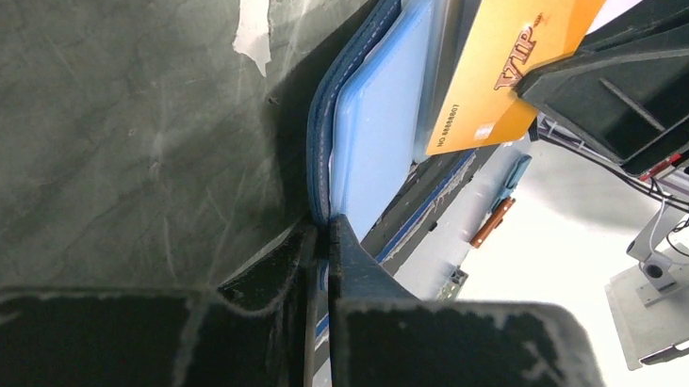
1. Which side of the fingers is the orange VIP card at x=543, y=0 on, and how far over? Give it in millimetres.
right by 75 mm
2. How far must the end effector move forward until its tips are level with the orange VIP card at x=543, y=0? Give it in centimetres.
5.5 cm
